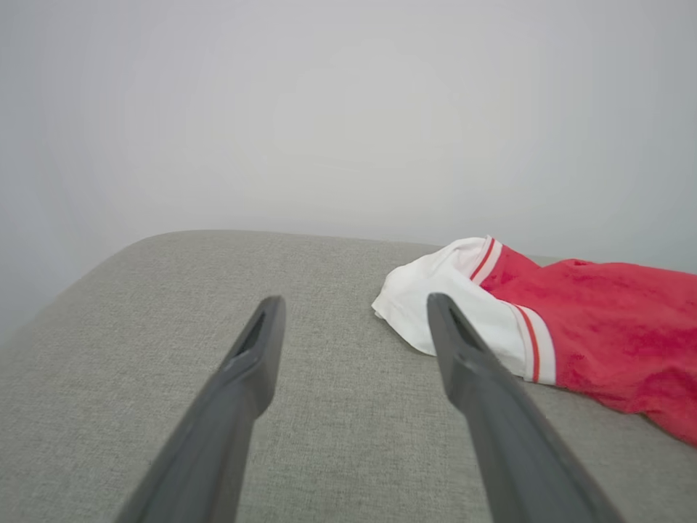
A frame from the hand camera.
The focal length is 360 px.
From the camera's point of view, how much farther is the point at x=90, y=54 than the point at x=647, y=447 in metres? Reply in plain English.
Answer: It's 0.288 meters deeper.
What's the range from the camera to the point at x=422, y=25 in metres? Reply in plain English.
Answer: 0.434 meters from the camera.
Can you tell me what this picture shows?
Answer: A gripper's two grey fingers reach over a grey fabric-like surface where a red and white piece of clothing lies, with a plain pale wall behind.
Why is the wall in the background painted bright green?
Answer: The wall isn't bright green; it is a plain pale grey or off-white.
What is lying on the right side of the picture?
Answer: It is a piece of red and white fabric that looks like a garment.
Can you tell if the point at x=214, y=56 is closer to the camera than the point at x=22, y=228? (yes/no)
Answer: Yes.
Let me know the depth of the point at x=186, y=319. Answer in metres. Reply in plain English.
Answer: Maybe 0.311 meters.
